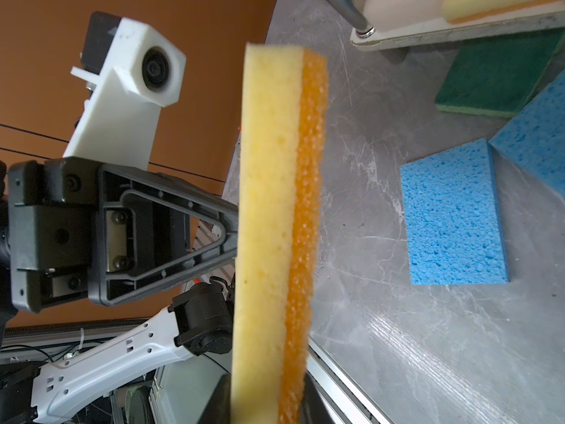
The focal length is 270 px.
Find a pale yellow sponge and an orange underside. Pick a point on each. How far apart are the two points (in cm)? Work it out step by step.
Pale yellow sponge: at (285, 73), depth ≈ 6.1 cm
Orange underside: at (315, 63), depth ≈ 6.1 cm
Difference in the image plane ≈ 0.7 cm
Depth difference = 6.1 - 6.1 = 0.0 cm
Distance = sqrt(difference in the image plane^2 + depth difference^2) = sqrt(0.7^2 + 0.0^2) = 0.7 cm
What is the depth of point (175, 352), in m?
0.35
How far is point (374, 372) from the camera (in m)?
0.31
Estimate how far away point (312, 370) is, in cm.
38.0
